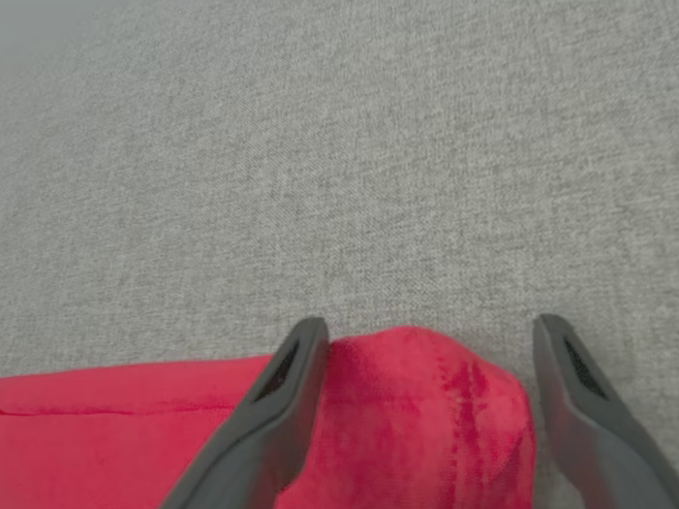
<question>How far away from the viewer does the surface at [283, 74] sit, in cm? Just the number.</question>
<answer>18</answer>
<question>Need depth of the surface at [216, 319] from the camera. I need it in cm. Just the number.</question>
<answer>15</answer>
<question>How far is the surface at [216, 319] away from the surface at [391, 262], in cm? Just the number.</question>
<answer>5</answer>
<question>How much further from the camera does the surface at [34, 230] appear to be than the surface at [283, 279], in cm? Just the number.</question>
<answer>8</answer>
<question>Report the depth value at the surface at [391, 262]. I need it in cm. Just the number.</question>
<answer>13</answer>
